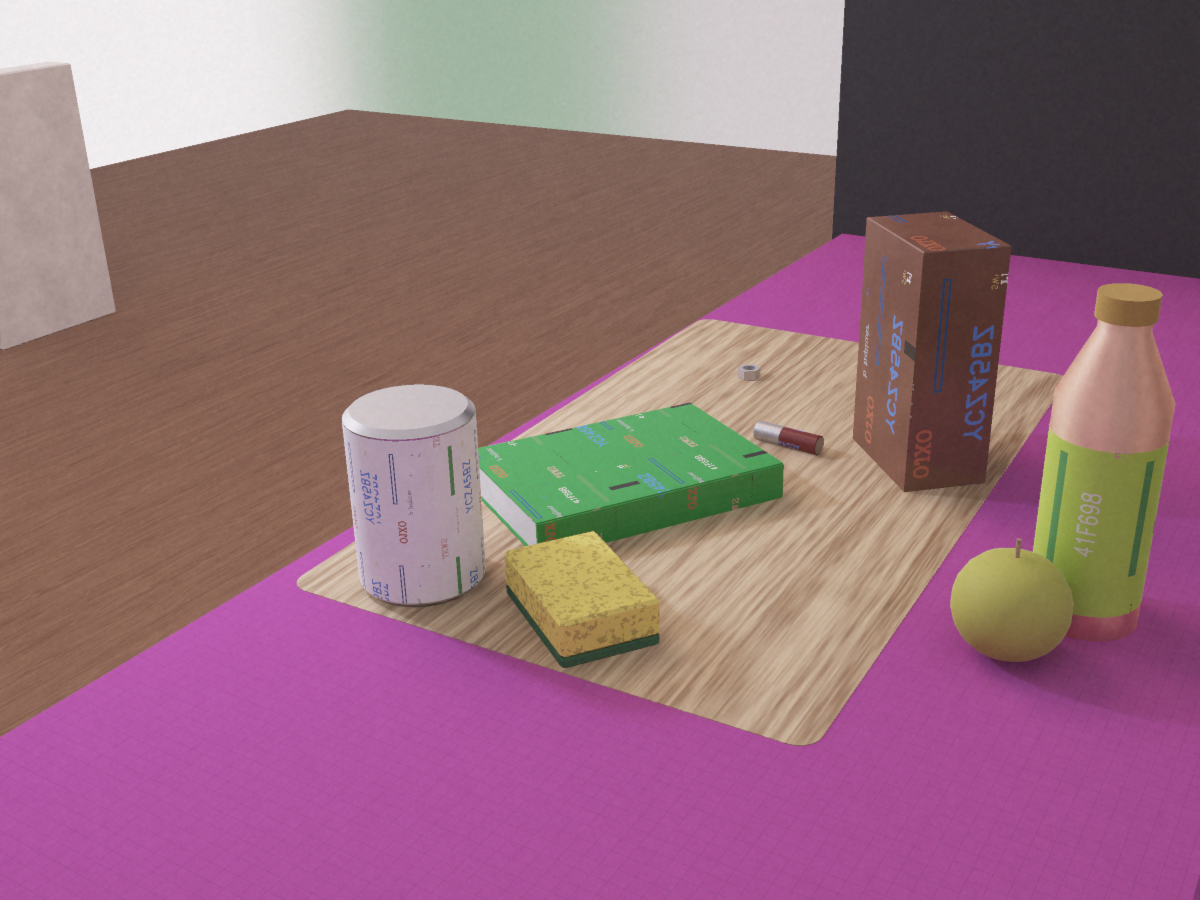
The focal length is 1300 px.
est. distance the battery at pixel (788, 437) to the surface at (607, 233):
140.6 in.
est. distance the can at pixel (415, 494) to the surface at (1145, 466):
14.9 in.
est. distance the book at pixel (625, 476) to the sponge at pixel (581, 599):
6.3 in.
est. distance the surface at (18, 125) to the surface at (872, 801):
132.3 in.
